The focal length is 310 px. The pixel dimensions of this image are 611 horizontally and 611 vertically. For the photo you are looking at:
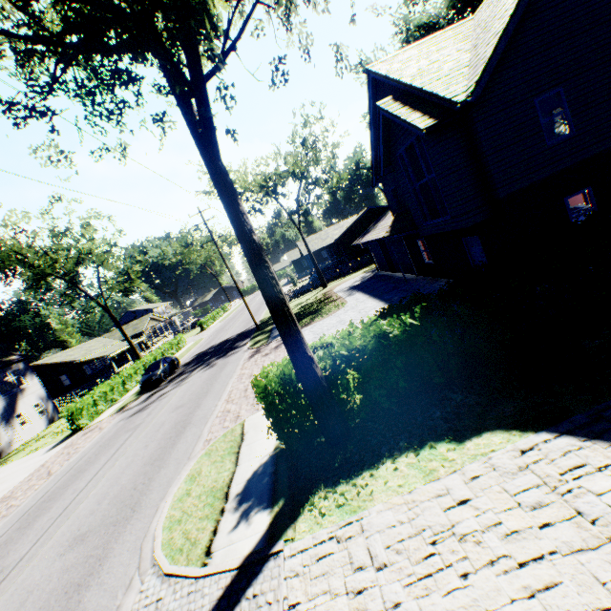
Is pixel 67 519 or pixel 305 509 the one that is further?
pixel 67 519

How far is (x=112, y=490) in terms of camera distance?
422 inches

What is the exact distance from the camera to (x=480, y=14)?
13281 mm

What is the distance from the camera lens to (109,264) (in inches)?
1339

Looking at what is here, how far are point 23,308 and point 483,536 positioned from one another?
102 m

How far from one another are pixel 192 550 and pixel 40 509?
10.1 metres

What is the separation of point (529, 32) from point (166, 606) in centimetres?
1788

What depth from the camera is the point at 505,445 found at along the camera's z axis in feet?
18.2

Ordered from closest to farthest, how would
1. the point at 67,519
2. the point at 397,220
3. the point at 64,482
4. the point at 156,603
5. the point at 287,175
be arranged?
the point at 156,603 → the point at 67,519 → the point at 64,482 → the point at 397,220 → the point at 287,175

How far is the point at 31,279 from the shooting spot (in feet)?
96.7

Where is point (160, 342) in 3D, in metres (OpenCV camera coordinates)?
(-27.06, 6.88, 57.16)

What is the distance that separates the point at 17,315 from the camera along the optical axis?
70.8m

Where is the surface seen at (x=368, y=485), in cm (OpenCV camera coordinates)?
(125, 356, 604)

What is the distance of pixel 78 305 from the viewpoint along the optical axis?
78938 millimetres

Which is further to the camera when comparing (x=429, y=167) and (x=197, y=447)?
(x=429, y=167)

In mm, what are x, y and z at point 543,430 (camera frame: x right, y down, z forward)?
(4282, 2240, 5492)

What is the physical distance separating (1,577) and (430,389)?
43.1 feet

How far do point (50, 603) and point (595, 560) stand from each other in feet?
33.7

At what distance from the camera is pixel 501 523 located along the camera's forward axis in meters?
4.37

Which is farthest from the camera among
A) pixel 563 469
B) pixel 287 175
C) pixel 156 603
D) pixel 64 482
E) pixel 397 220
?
pixel 287 175

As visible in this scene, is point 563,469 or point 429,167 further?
point 429,167

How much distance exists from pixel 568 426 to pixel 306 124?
33.9 metres

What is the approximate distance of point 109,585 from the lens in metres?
6.52
